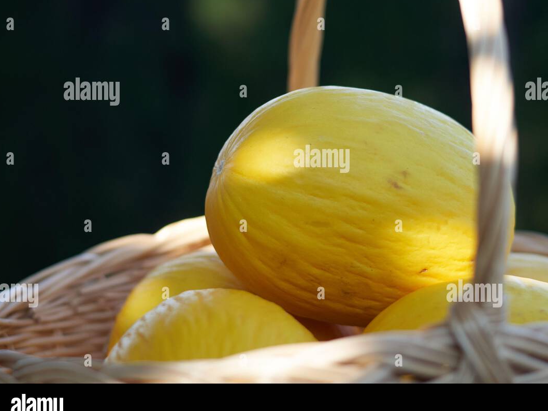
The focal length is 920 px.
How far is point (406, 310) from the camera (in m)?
0.609
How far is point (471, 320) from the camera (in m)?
0.517
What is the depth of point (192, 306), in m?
0.601
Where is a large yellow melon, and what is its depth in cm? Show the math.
Location: (345, 203)
Edge pixels: (205, 210), (507, 189)
Size in pixels = sqrt((507 - 205)^2 + (210 - 189)^2) = 303 px
Real size ≈ 21.0 cm
Distance from the camera = focal length * real size / size in pixels = 920 * 21.0 / 303 = 63.8 cm
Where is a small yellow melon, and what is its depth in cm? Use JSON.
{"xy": [516, 296], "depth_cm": 61.4}
